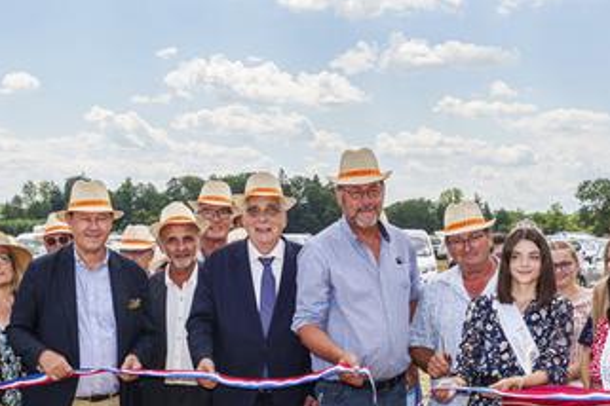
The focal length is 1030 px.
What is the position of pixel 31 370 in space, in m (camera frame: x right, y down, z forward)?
(-1.44, 0.89, 5.35)

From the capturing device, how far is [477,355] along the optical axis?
5.16 meters

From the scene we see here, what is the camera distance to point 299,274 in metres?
5.32

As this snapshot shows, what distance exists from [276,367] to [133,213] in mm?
67608

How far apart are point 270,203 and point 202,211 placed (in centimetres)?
223

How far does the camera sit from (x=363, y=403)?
17.1ft

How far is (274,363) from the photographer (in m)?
5.44

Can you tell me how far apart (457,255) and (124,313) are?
1.82 meters

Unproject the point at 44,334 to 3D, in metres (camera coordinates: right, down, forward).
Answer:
(-1.37, 0.69, 5.35)

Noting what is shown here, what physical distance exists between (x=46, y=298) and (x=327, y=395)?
1560mm

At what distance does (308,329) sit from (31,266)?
153 centimetres

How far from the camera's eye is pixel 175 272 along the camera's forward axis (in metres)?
6.34

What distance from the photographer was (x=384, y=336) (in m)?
5.25

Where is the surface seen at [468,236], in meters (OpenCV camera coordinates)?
(0.86, 0.18, 5.51)

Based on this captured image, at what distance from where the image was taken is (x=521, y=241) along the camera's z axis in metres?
5.10

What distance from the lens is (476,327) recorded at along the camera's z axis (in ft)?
17.1

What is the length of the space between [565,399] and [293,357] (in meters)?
1.48

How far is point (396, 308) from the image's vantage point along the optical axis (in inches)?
210
